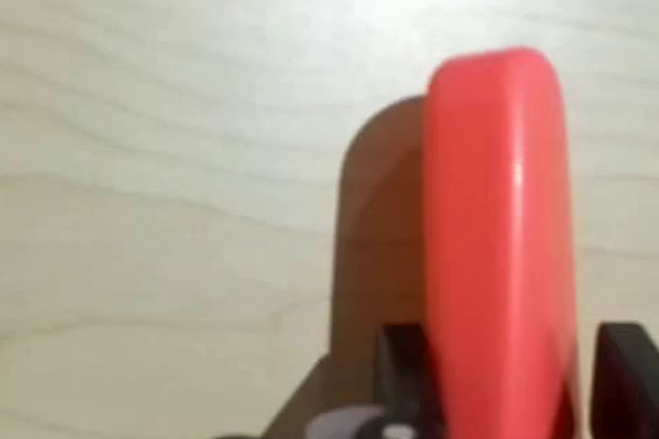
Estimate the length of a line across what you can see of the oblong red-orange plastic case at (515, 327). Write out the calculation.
Real size ≈ 2.5 cm
Edges: (428, 331), (574, 325)
Size in the image = √((574 - 428)² + (331 - 325)²) = 146 px
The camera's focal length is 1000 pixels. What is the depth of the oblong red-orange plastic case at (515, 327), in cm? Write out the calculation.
Distance = focal length × real size / size in the image = 1000 × 2.5 / 146 = 17.1 cm
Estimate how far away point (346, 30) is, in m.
0.186
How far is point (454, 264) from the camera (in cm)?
16.3
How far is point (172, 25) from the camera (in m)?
0.177
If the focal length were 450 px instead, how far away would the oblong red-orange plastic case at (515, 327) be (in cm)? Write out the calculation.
Distance = focal length × real size / size in the image = 450 × 2.5 / 146 = 7.7 cm
